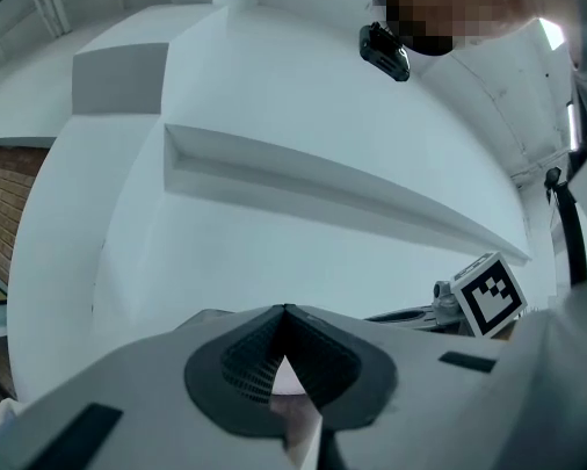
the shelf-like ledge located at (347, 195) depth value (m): 0.691
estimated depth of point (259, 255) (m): 0.542
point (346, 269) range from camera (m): 0.625
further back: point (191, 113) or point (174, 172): point (174, 172)
